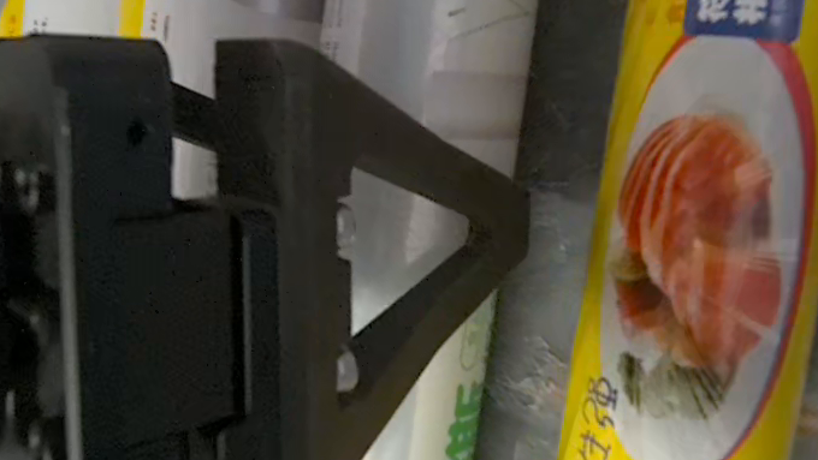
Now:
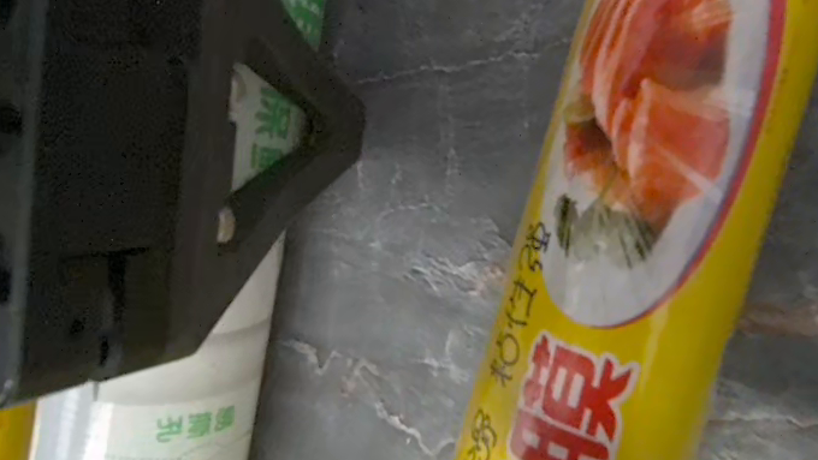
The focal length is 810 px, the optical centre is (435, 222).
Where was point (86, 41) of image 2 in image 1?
moved
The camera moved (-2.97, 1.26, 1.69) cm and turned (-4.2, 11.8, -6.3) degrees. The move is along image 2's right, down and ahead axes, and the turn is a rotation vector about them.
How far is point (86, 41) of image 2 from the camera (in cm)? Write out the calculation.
Match in image 1: it moved, so can't triangulate
Depth ≈ 9.9 cm
